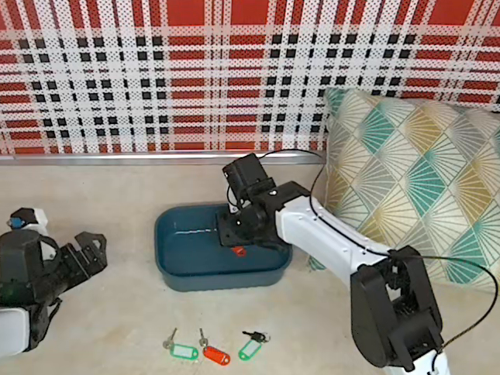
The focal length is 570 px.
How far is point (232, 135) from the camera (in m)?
1.28
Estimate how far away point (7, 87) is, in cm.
115.2
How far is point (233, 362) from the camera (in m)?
0.94
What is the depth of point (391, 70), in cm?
113.3
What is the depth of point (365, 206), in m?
0.97
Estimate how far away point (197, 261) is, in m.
1.08
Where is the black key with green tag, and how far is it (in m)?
(250, 348), 0.957 m
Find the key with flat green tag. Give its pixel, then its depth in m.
(186, 352), 0.952 m
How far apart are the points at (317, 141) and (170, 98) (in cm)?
34.9
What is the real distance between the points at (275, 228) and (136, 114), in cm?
52.3
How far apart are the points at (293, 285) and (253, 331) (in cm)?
12.5
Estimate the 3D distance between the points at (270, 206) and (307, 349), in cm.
28.9
